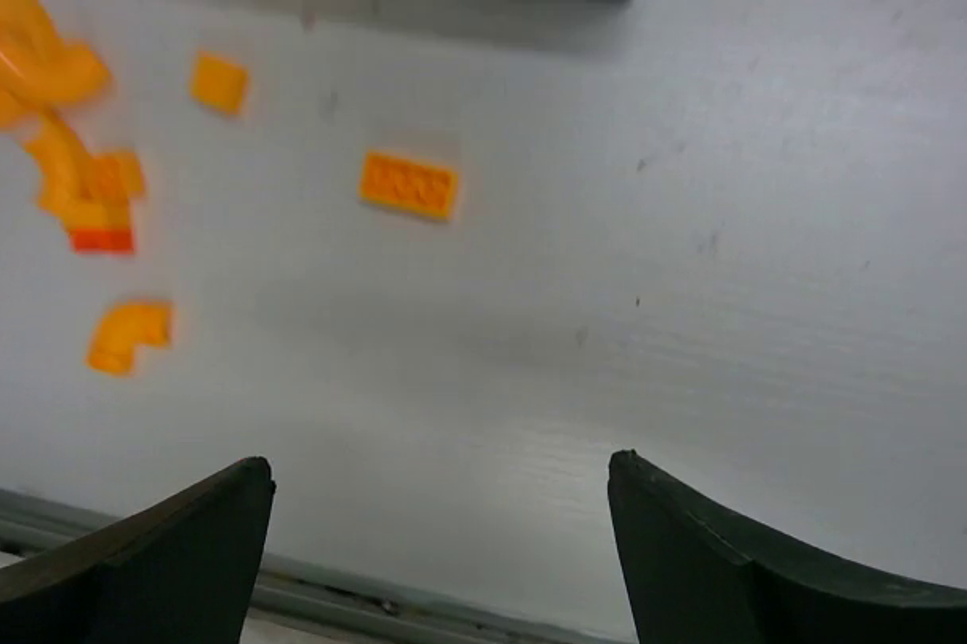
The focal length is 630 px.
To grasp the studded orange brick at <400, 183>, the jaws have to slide left.
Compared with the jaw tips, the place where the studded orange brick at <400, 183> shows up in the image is higher.
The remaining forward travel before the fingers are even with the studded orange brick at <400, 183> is 11.3 cm.
